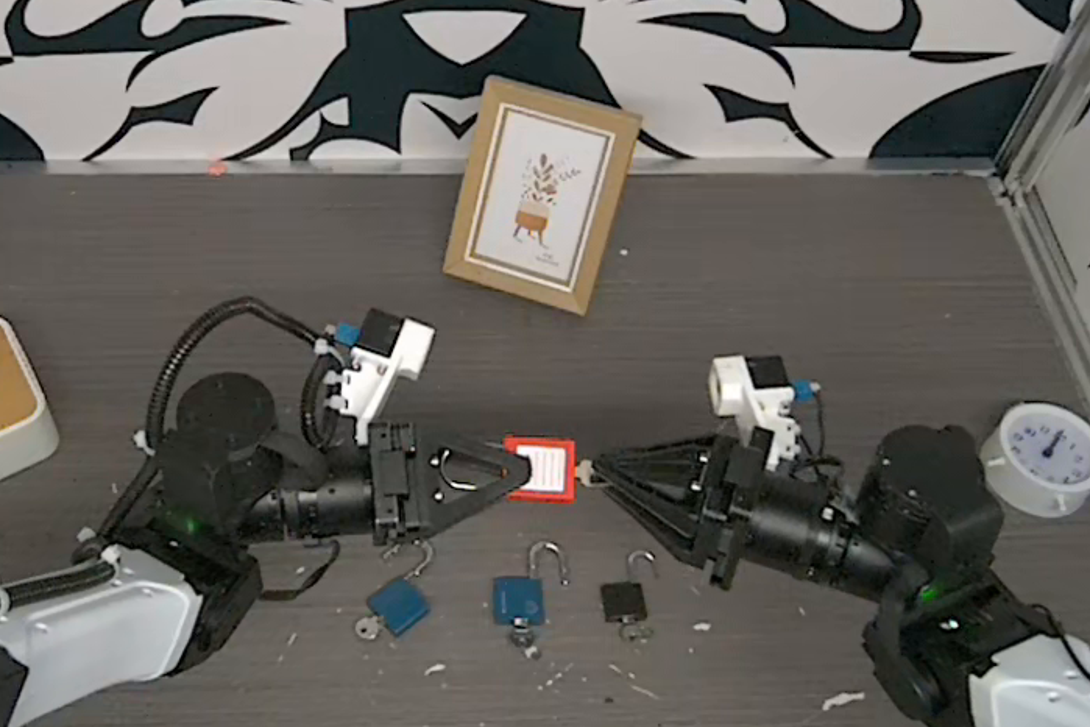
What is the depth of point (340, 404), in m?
0.761
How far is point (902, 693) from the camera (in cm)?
65.1
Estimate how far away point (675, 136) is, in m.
1.265
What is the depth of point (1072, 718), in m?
0.564
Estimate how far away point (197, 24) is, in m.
1.144
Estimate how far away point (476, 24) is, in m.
1.150
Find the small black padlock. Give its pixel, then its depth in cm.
(624, 601), 93.7 cm
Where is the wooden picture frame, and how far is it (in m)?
(543, 181), 1.090 m
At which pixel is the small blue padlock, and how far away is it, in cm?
(518, 599), 93.2 cm
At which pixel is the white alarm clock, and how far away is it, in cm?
(1042, 456), 100.0 cm
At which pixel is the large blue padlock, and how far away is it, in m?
(403, 602), 0.938 m
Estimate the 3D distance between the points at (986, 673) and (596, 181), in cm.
56.1
